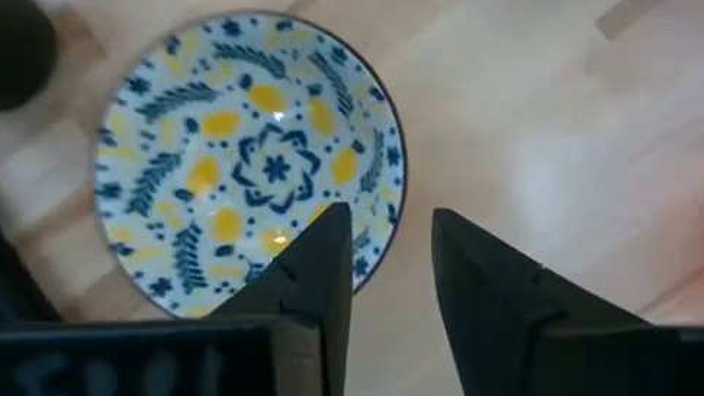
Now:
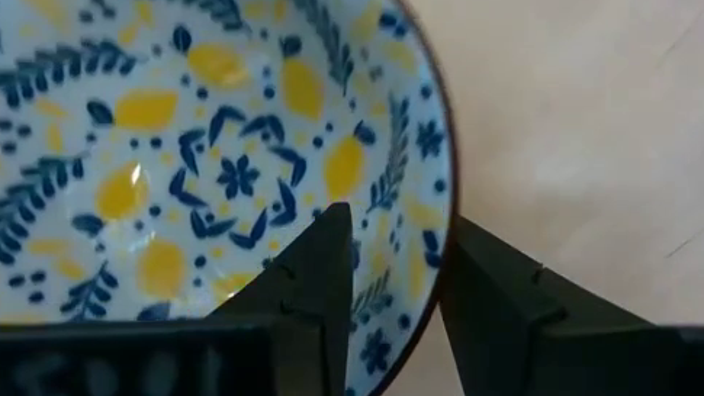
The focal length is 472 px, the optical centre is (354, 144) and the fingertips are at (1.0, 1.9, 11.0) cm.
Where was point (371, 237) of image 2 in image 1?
[359, 208]
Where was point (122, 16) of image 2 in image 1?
[214, 69]
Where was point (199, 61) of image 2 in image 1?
[255, 95]
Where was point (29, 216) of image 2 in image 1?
[153, 189]
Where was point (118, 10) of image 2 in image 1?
[212, 67]
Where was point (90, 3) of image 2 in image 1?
[198, 64]
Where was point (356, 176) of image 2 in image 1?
[352, 171]
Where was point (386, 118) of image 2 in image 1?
[372, 139]
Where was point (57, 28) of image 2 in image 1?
[179, 78]
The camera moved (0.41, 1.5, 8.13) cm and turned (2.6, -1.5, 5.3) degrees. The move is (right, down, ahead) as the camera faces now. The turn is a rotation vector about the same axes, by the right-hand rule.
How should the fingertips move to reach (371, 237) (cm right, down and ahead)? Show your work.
Match in image 1: (359, 208)
Lens distortion: small
Without the rotation = (359, 208) rotated by (-2.6, 1.5, -5.3) degrees = (378, 229)
Disparity in y = 229 - 237 = -8 px, too small to triangulate
Depth by eye ≈ 11.8 cm
Right of the camera = (x - centre x) × depth / focal length = (371 - 354) × 11.8 / 472 = 0.4 cm
Down from the camera = (y - centre y) × depth / focal length = (237 - 144) × 11.8 / 472 = 2.3 cm
Offset = (right, down, depth) - fingertips = (0.4, 2.3, 11.8) - (1.0, 1.9, 11.0) = (-0.6, 0.4, 0.8) cm
If I closed now, would that point be between the fingertips? maybe
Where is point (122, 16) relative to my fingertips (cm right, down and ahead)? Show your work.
Match in image 1: (214, 69)
Lens distortion: small
Without the rotation = (214, 69) rotated by (-2.6, 1.5, -5.3) degrees = (223, 104)
Disparity in x = 223 - 122 = 101 px
Pixels from centre = 223 - 354 = -131 px
Depth = (focal length × move right - pixels from centre × move ahead) / disparity = (472 × 0.41 - (-131) × 8.13) / 101 = (193.52 - (-1065.03)) / 101 = 1258.55 / 101 = 12.5 cm
Right of the camera = (x - centre x) × depth / focal length = (122 - 354) × 12.5 / 472 = -6.1 cm
Down from the camera = (y - centre y) × depth / focal length = (16 - 144) × 12.5 / 472 = -3.4 cm
Offset = (right, down, depth) - fingertips = (-6.1, -3.4, 12.5) - (1.0, 1.9, 11.0) = (-7.1, -5.3, 1.5) cm
If I closed now, would that point be between the fingertips? no
